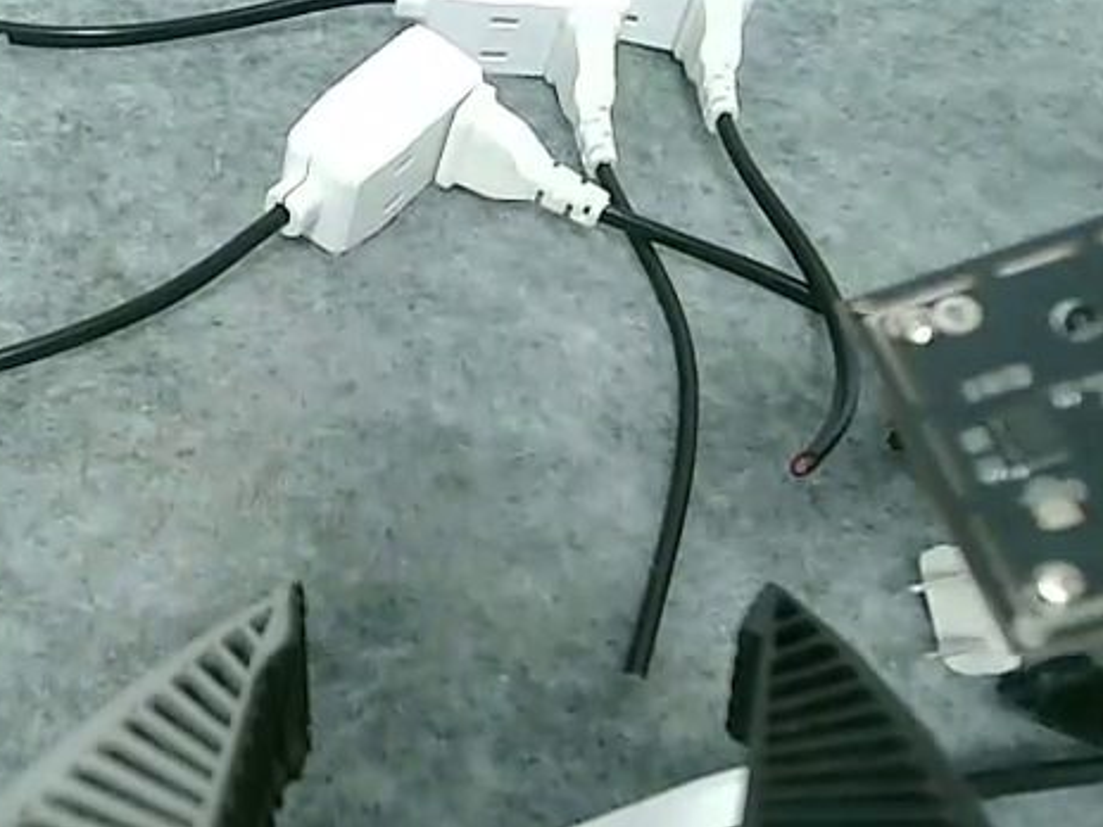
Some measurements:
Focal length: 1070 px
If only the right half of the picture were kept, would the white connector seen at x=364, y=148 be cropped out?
yes
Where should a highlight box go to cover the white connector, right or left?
left
